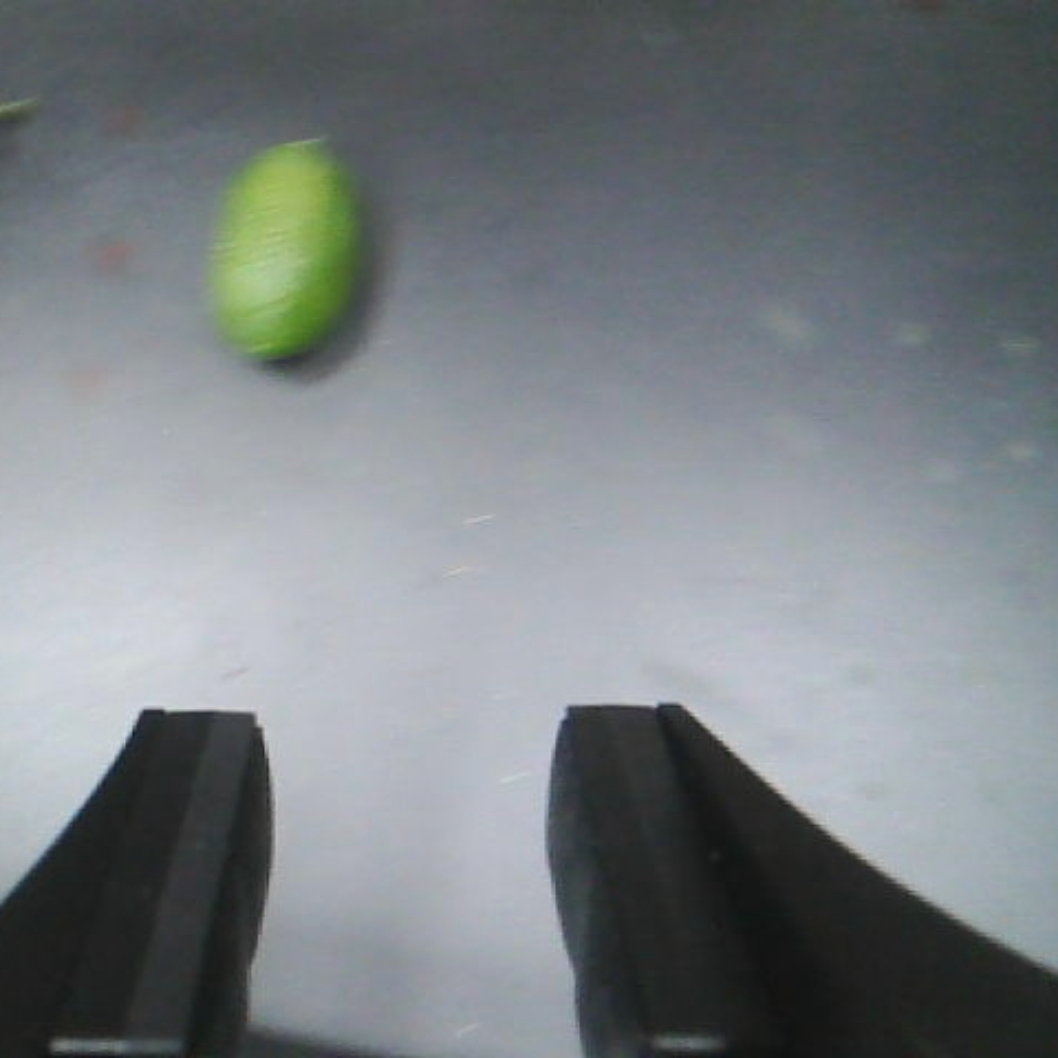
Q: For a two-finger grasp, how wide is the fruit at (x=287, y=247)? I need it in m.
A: 0.055 m
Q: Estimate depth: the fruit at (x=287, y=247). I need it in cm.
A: 37.3 cm
